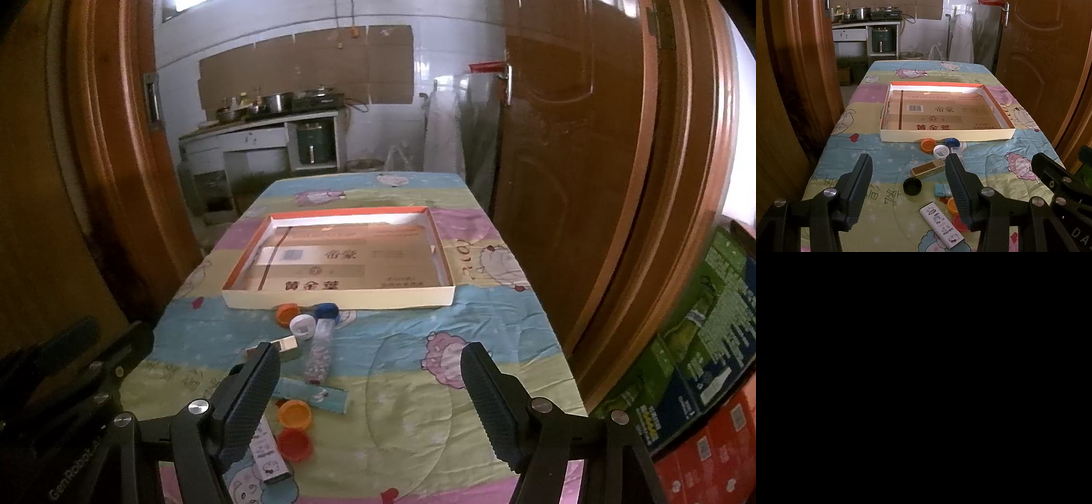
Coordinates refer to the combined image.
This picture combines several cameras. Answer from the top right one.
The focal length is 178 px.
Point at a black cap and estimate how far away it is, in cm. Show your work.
Pixel: (912, 186)
Edge pixels: (902, 186), (922, 186)
Apparent span = 922 - 902 = 20 px
True span: about 3.0 cm
Depth = focal length * true span / apparent span = 178 * 3.0 / 20 = 26.7 cm
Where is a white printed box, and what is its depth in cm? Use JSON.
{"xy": [941, 224], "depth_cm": 20.9}
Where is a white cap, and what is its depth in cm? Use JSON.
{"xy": [940, 151], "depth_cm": 33.1}
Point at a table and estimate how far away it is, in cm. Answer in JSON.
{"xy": [842, 140], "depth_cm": 35.7}
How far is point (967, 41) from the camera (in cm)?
150.0
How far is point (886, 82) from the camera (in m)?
0.606
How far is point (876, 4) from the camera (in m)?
1.934
